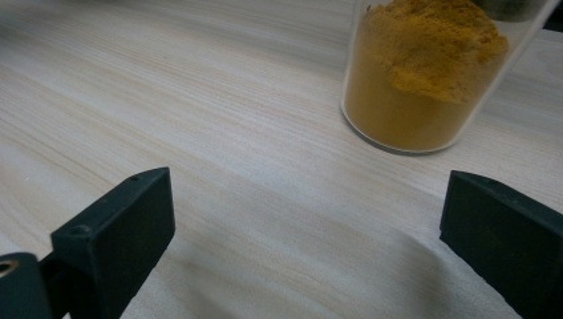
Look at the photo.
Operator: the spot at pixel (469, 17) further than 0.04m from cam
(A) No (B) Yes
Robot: B
